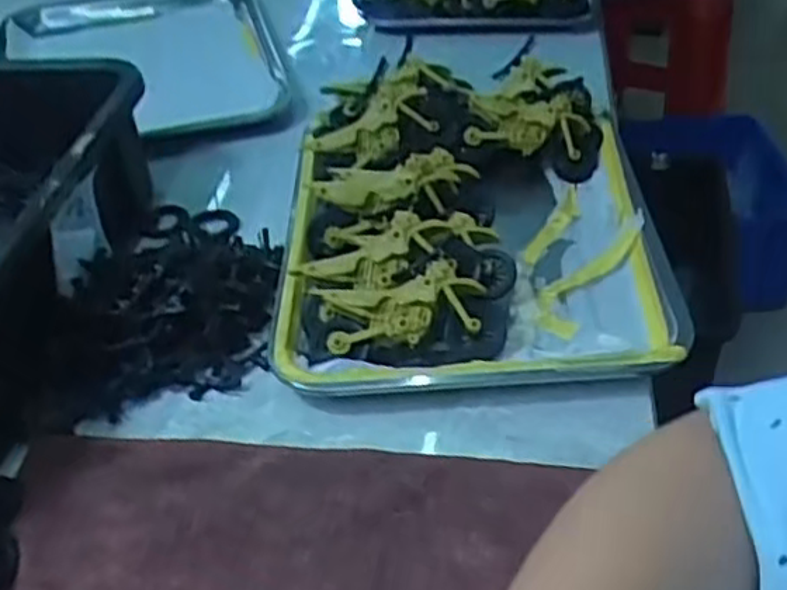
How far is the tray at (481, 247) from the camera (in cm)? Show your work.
Endpoints: (272, 331), (693, 331)
True size ≈ 29.9 cm
Size in the image = 693 - 272 = 421 px
Focal length ≈ 830 px
Distance from the camera = focal length · true size / size in the image = 830 · 29.9 / 421 = 58.9 cm
